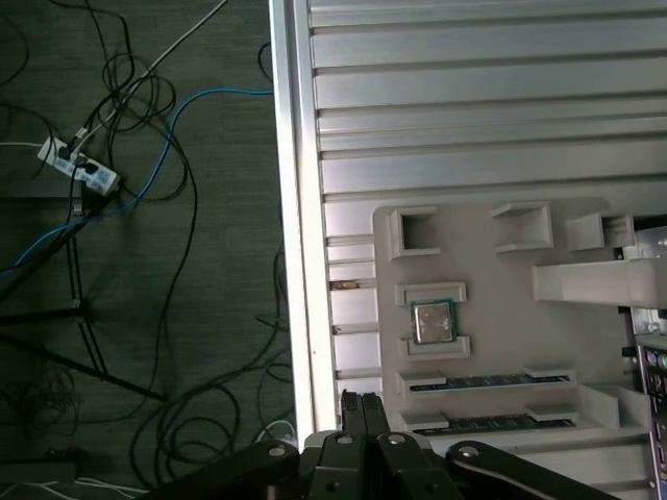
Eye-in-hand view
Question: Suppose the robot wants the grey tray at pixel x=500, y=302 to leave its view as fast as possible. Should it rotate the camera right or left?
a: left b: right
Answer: a

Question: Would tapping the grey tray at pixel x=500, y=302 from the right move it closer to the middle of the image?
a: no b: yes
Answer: b

